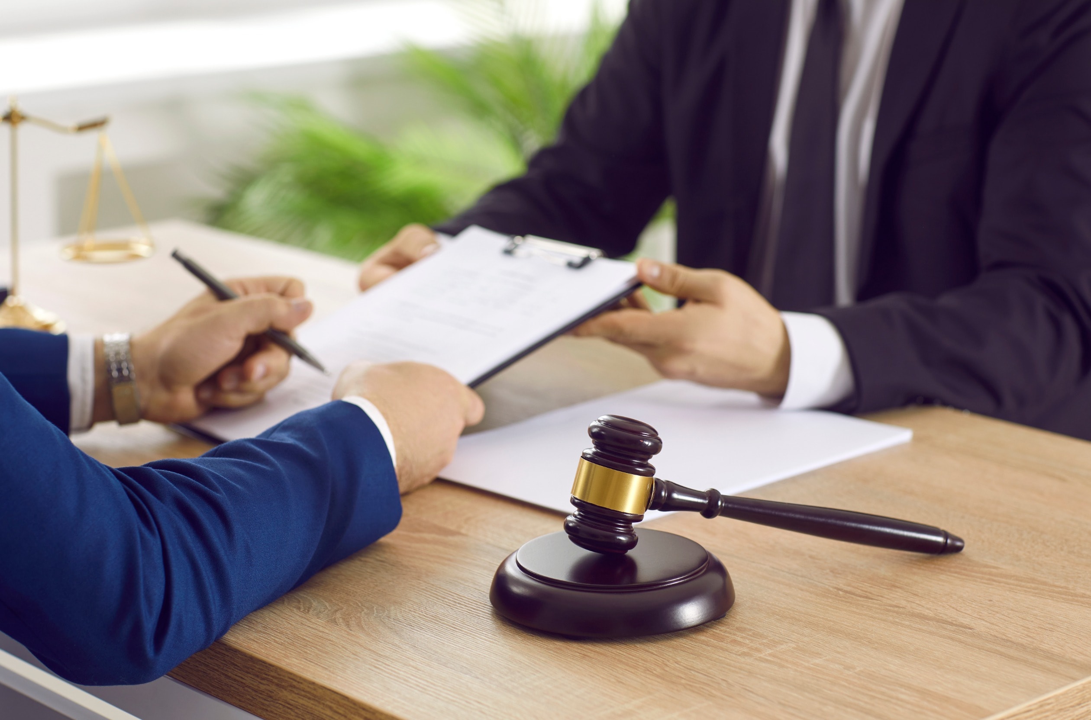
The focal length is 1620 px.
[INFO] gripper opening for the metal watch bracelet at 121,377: 19 millimeters
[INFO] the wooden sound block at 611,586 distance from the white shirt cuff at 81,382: 412 millimeters
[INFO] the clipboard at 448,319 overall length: 309 millimeters
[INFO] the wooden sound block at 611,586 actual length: 117 millimeters
